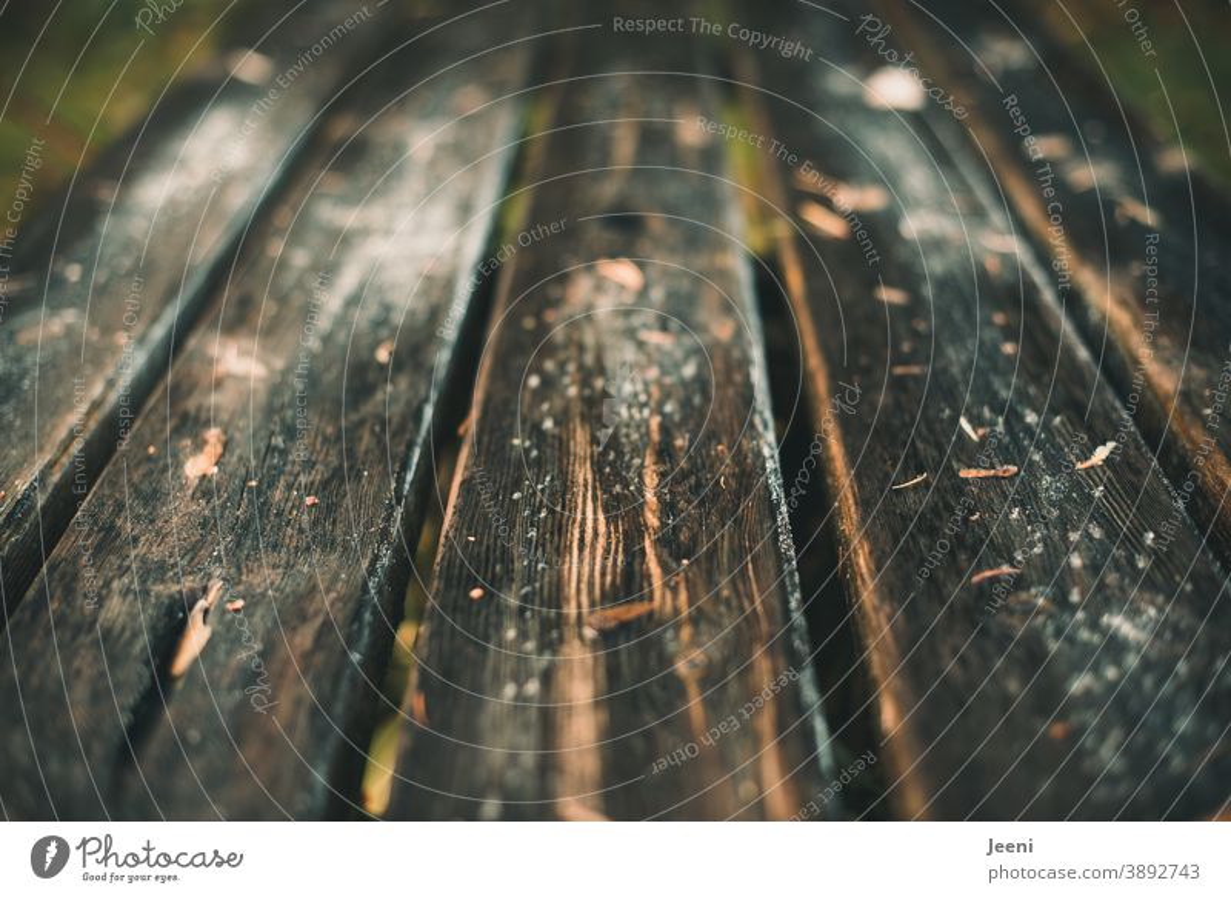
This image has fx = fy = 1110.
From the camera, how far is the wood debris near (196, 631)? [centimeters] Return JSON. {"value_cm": 26.4}
